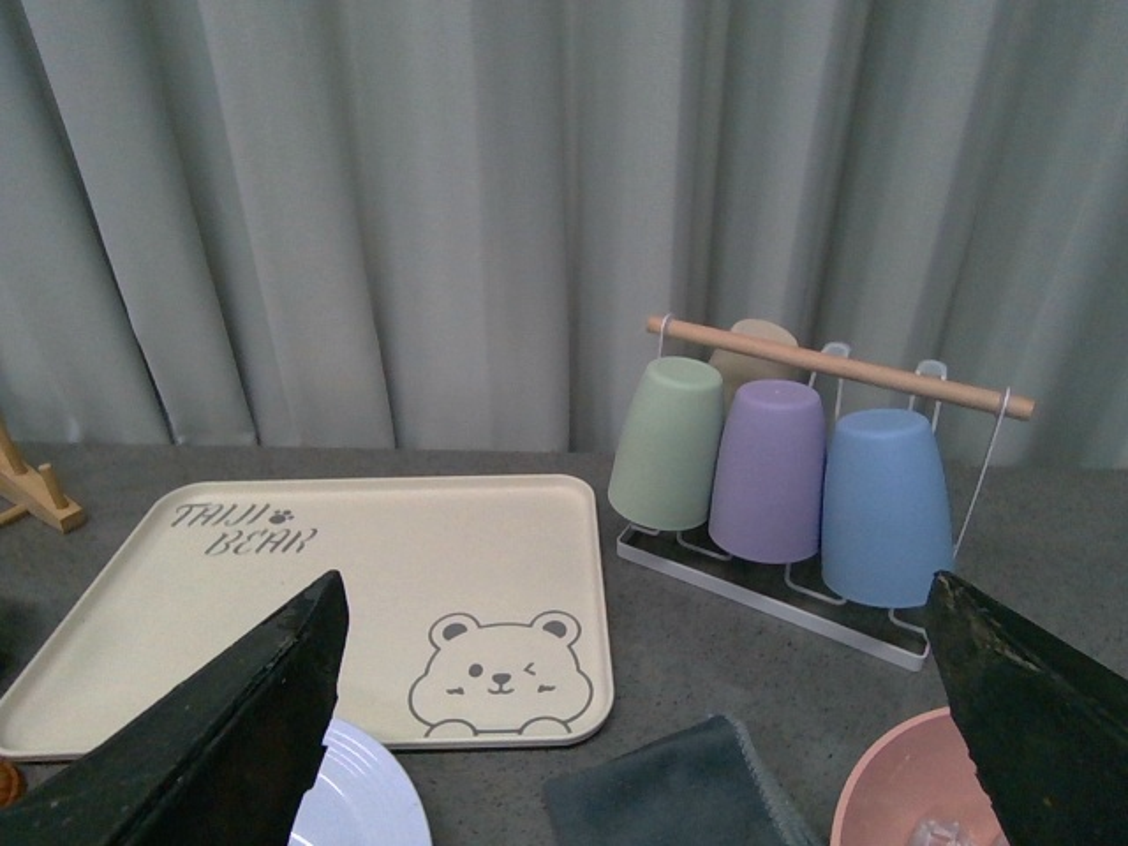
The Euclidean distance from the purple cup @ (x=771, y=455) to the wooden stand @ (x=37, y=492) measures 603 mm.
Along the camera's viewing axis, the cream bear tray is 517 mm out.
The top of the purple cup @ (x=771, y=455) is 163 mm above the table.
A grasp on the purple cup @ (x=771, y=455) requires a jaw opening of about 67 mm.
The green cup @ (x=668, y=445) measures 70 mm across.
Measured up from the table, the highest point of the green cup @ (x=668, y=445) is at 163 mm.
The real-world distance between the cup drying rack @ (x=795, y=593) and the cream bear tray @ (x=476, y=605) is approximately 234 mm.
